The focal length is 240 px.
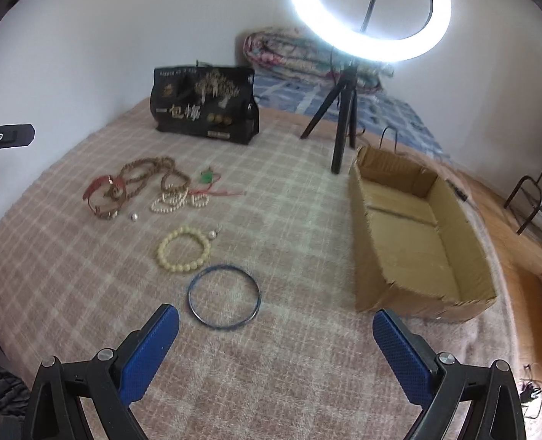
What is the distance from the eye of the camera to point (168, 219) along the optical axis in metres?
0.275

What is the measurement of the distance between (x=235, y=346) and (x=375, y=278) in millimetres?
133

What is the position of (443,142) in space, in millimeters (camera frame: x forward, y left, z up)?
(1359, -1303, 618)

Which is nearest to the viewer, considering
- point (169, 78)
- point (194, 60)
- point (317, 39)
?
point (169, 78)

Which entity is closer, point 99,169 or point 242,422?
point 242,422

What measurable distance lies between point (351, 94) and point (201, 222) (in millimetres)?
323

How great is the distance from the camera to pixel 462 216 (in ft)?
0.846

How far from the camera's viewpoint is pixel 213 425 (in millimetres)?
127

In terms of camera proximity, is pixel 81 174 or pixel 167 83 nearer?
pixel 81 174

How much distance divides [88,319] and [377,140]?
26.18 inches

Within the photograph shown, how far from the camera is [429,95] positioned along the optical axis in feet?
3.908

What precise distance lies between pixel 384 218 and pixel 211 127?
346 millimetres

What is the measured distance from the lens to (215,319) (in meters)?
0.194

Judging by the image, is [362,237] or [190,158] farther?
[190,158]

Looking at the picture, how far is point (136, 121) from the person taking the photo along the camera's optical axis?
0.497 metres

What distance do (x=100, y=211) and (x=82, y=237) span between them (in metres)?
0.048

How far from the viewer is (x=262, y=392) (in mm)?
152

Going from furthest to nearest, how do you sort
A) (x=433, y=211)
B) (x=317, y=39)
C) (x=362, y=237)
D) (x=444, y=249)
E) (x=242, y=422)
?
(x=317, y=39), (x=433, y=211), (x=444, y=249), (x=362, y=237), (x=242, y=422)

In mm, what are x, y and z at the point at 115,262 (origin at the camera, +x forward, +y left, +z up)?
(222, 179, -46)

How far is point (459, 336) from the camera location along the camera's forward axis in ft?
0.611

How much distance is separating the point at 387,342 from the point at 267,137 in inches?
17.34

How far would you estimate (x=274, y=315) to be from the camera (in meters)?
0.203

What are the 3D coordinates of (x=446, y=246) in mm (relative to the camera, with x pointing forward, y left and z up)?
(276, -262, -34)
